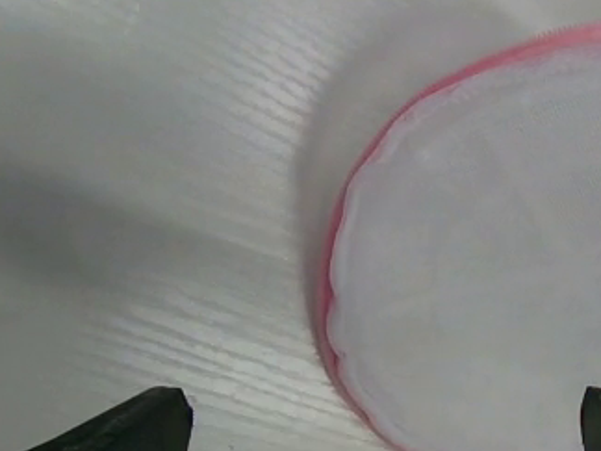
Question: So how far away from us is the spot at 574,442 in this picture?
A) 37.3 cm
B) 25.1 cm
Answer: B

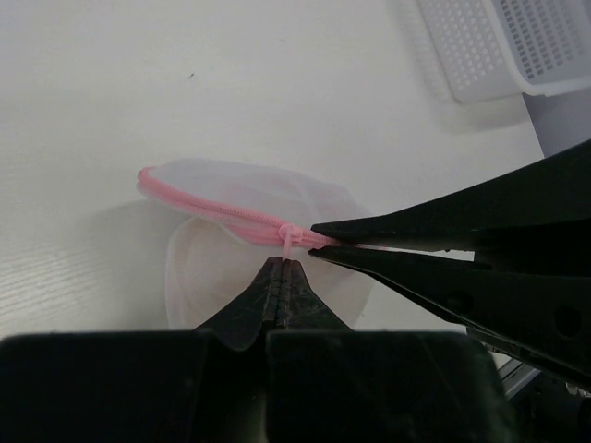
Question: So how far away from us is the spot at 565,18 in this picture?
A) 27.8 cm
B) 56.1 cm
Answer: B

